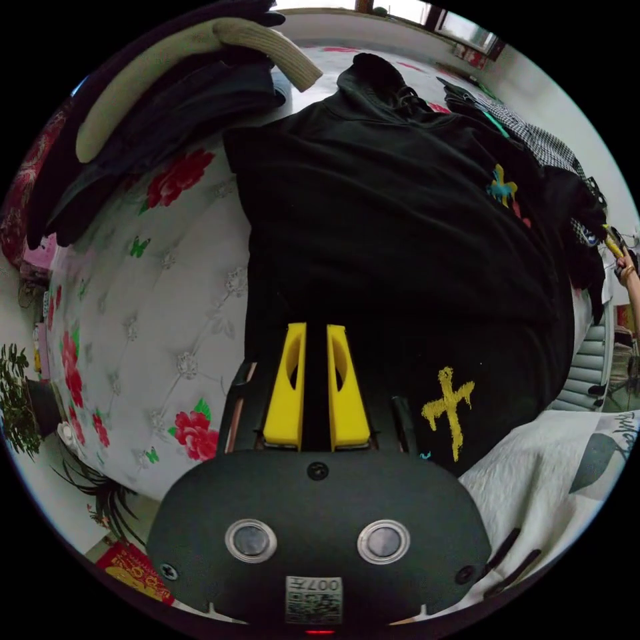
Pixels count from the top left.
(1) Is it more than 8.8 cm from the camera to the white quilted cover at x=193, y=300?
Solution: Yes.
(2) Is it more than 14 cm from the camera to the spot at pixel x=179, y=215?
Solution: Yes.
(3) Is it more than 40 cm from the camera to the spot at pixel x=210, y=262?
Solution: No.
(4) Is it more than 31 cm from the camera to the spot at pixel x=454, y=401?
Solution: No.
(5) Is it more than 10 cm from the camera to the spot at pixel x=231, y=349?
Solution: Yes.
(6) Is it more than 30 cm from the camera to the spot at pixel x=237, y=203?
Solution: No.
